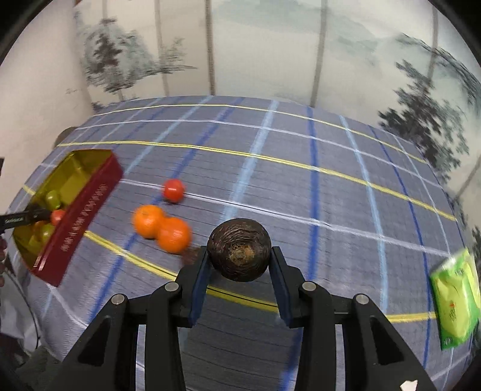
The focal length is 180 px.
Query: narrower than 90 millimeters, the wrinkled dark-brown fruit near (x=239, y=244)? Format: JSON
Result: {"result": true}
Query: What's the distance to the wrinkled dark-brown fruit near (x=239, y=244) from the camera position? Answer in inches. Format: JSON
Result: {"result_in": 4.1}
